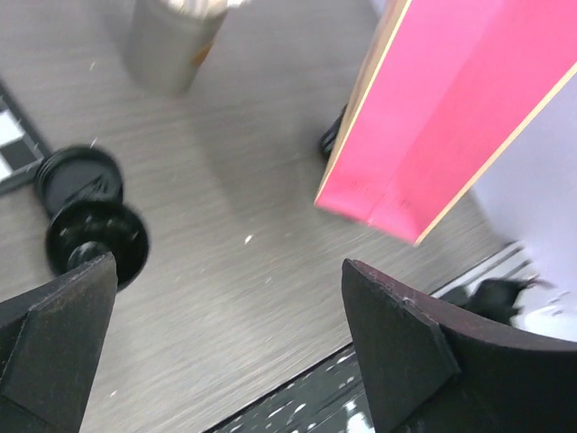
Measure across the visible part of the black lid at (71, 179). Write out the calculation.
True size ~ 8.9 cm
Opposite edges: (35, 187), (119, 169)
Size in pixels = sqrt((119 - 35)**2 + (187 - 169)**2) = 86 px
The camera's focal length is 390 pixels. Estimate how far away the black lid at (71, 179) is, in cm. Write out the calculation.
Depth = focal length * true size / size in pixels = 390 * 8.9 / 86 = 40.4 cm
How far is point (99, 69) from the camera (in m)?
0.54
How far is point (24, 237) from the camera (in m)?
0.44
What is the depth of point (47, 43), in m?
0.52
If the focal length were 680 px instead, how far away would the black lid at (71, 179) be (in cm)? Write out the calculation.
Depth = focal length * true size / size in pixels = 680 * 8.9 / 86 = 70.4 cm
